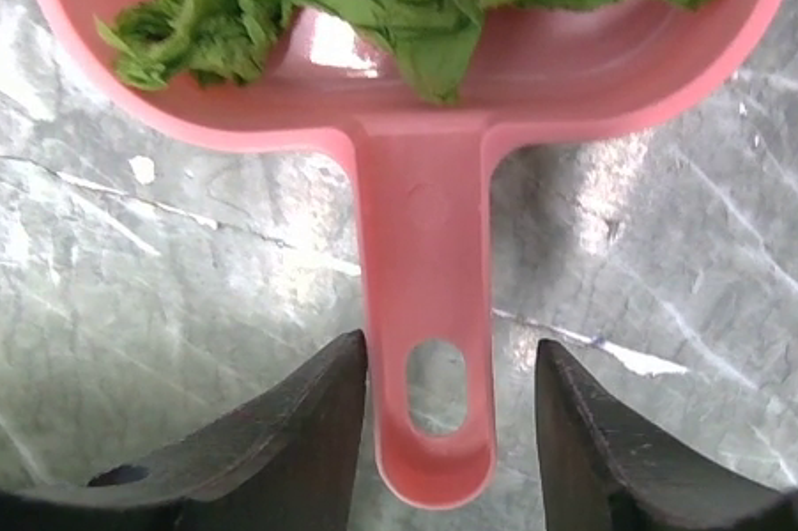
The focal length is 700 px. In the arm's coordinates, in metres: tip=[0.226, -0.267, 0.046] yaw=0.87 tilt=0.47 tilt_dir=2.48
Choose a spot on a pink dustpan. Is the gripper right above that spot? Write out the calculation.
Pink dustpan: at (616, 71)
Spot straight below the gripper: (460, 282)
Gap right in the picture ≈ 0.035 m
Gap up in the picture ≈ 0.055 m
Picture right, in the arm's axes = (cos(yaw), sin(yaw)) = (cos(0.87), sin(0.87)) = (0.645, 0.764)
Picture up, in the arm's axes = (-sin(yaw), cos(yaw)) = (-0.764, 0.645)
Move = gap right * picture right + gap up * picture up = 0.035 * (0.645, 0.764) + 0.055 * (-0.764, 0.645) = (-0.019, 0.062) m
Target = tip + move = (0.226, -0.267) + (-0.019, 0.062) = (0.207, -0.205) m
Distance to move = sqrt((-0.019)^2 + 0.062^2) = 0.065 m
Lined up (within 0.02 m)? 0.065 >= 0.02, so no
